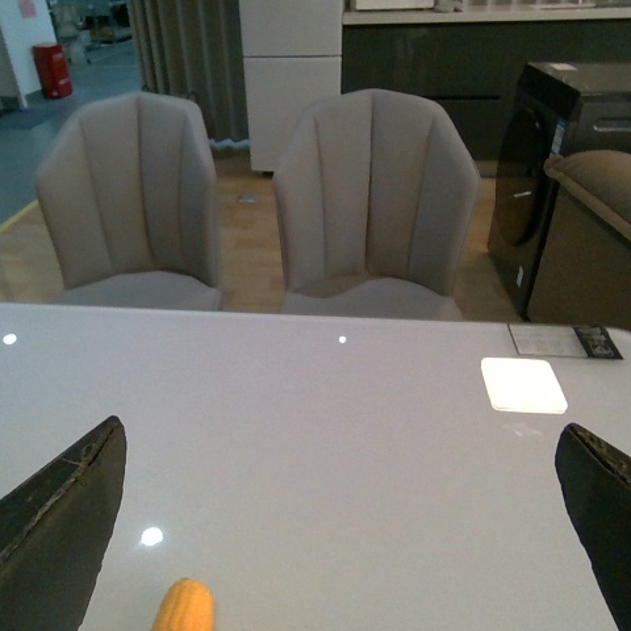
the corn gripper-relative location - left by 8.7 cm, down by 29.4 cm, forward by 14.1 cm
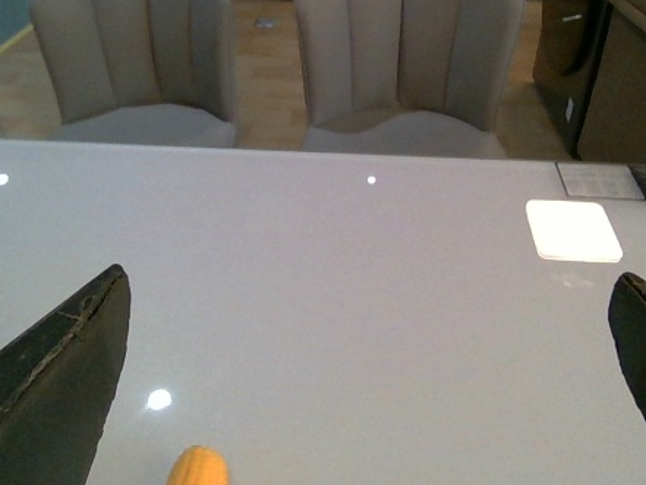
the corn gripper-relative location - left by 8.7 cm, down by 29.4 cm, forward by 14.2 cm
